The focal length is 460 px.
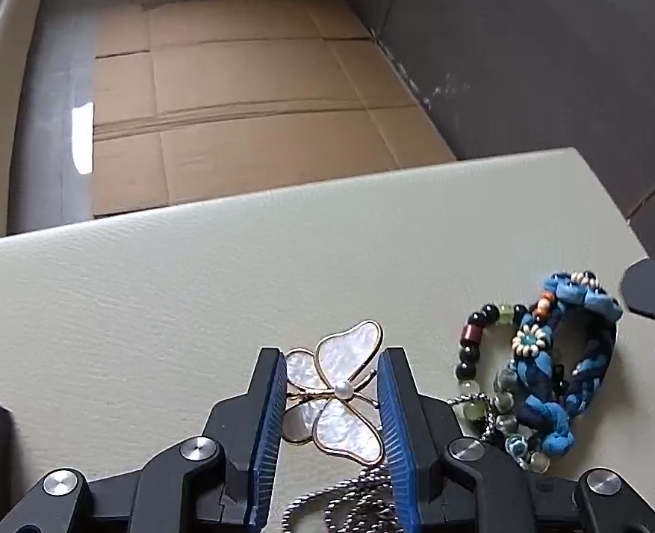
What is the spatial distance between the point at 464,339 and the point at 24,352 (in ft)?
0.529

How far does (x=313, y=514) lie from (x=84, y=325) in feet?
0.326

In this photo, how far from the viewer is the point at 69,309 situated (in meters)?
0.146

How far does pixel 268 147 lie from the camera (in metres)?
0.802

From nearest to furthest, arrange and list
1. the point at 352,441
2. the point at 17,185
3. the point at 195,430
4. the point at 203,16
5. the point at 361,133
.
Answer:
the point at 352,441, the point at 195,430, the point at 17,185, the point at 361,133, the point at 203,16

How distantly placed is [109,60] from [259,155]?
434 mm

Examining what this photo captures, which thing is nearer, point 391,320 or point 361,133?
point 391,320

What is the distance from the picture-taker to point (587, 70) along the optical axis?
55.3 cm

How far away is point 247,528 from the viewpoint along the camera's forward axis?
0.065 m

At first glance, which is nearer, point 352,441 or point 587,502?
point 587,502

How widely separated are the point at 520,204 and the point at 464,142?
0.698 meters

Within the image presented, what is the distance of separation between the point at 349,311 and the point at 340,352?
0.128 ft

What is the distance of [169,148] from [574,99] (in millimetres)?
674

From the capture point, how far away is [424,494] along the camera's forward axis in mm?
69

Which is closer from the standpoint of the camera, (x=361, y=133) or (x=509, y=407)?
(x=509, y=407)

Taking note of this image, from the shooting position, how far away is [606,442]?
0.162 metres

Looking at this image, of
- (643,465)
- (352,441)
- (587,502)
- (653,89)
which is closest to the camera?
(587,502)

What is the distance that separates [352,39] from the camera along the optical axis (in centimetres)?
104.8

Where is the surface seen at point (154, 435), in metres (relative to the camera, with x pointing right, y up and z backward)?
(-0.055, -0.054, -0.133)

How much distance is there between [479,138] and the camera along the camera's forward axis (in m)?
0.817

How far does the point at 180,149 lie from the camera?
0.759 meters

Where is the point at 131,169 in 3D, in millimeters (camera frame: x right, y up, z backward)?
(-331, 161, -717)

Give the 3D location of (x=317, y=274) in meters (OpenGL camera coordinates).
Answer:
(-0.004, -0.003, -0.175)
